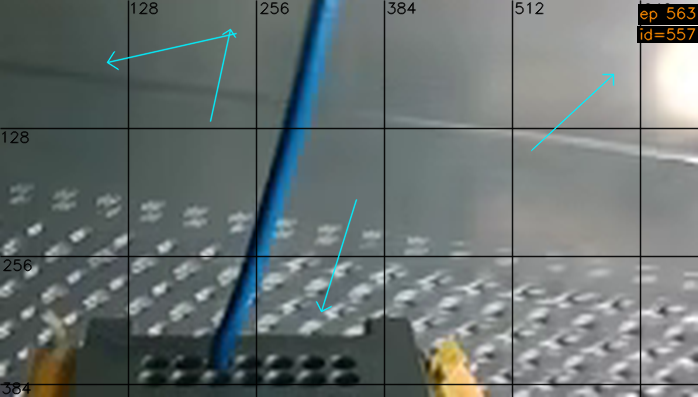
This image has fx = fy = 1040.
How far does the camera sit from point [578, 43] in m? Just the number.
0.450
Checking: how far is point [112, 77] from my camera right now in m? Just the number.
0.445
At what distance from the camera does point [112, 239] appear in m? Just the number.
0.461
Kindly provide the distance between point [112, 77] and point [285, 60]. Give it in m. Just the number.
0.075
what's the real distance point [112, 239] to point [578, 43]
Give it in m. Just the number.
0.218
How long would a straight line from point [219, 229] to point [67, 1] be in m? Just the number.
0.119
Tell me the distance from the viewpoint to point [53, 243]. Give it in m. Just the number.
0.460
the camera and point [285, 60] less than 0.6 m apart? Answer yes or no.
yes
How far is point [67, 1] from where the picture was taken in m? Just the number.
0.438
